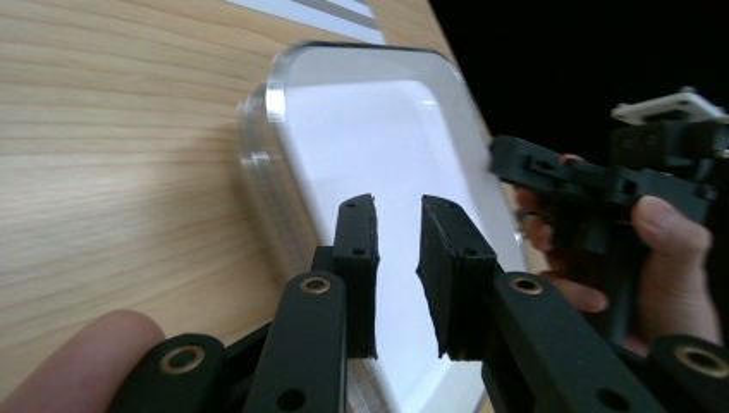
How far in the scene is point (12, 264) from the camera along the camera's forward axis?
0.283ft

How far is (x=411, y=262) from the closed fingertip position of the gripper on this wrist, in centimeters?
8.4

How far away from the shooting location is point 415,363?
0.173m

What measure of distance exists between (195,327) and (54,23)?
101mm

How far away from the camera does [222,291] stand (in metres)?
0.123

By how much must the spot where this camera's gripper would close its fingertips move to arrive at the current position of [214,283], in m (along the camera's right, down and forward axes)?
(-0.059, 0.017, 0.008)

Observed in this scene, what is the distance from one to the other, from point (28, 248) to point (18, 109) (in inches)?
1.50

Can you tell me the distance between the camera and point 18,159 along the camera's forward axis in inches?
3.69

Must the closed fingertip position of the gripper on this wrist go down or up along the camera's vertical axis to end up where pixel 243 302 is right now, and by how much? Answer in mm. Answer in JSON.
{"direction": "down", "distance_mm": 25}

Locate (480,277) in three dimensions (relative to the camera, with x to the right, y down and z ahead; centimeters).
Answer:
(2.2, 1.3, 7.0)

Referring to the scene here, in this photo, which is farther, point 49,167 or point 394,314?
point 394,314

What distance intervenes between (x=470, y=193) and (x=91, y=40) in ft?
0.648

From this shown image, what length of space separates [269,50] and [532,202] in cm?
19.1

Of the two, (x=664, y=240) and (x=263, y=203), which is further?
(x=664, y=240)

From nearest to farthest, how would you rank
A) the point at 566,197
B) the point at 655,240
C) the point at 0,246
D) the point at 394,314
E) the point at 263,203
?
the point at 0,246
the point at 263,203
the point at 394,314
the point at 655,240
the point at 566,197

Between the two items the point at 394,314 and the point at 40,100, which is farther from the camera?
the point at 394,314

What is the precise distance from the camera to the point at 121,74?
0.400 feet

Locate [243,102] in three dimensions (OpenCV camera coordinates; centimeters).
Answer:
(-5.0, -4.3, 15.4)

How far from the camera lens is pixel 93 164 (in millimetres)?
107

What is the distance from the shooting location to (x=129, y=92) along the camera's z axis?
4.80 inches

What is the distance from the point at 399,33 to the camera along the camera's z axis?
32.7 centimetres

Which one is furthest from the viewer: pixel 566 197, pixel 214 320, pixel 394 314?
pixel 566 197

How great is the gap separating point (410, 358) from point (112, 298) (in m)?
0.124

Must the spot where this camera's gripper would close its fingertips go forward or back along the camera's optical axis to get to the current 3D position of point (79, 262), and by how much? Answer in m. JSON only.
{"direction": "back", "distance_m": 0.017}

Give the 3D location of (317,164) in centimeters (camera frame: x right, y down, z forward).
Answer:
(-1.9, -1.7, 15.2)

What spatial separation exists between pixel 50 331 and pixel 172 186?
5.1 centimetres

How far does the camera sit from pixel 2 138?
3.66 inches
